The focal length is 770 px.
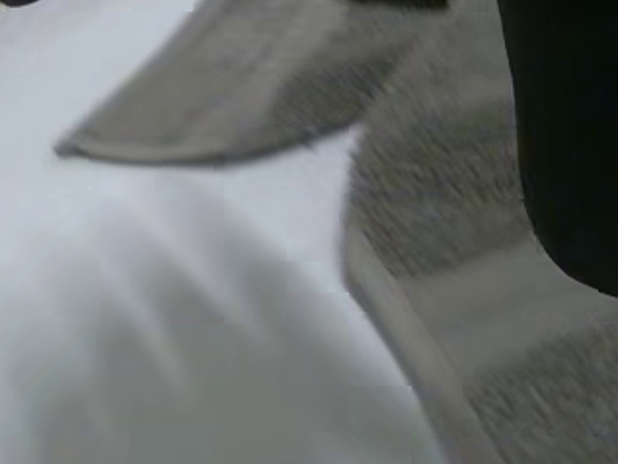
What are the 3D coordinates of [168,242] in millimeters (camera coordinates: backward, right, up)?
(-261, -48, -4)

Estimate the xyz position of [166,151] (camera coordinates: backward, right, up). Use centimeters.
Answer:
(-30.9, -5.8, 3.3)

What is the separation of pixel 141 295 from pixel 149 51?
0.701 feet

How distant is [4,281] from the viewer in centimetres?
26.8

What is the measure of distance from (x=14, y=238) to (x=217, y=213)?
0.087m

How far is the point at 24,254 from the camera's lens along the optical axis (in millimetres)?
279

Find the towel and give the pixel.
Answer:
(537, 287)

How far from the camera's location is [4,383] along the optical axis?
224 millimetres

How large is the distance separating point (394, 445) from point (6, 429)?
10.7 cm

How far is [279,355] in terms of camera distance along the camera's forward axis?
20.8cm

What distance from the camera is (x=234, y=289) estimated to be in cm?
23.3

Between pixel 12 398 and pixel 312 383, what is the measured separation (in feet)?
0.293

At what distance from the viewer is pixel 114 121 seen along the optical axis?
347 millimetres

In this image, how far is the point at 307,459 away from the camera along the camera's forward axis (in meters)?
0.182

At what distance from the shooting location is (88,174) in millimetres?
316
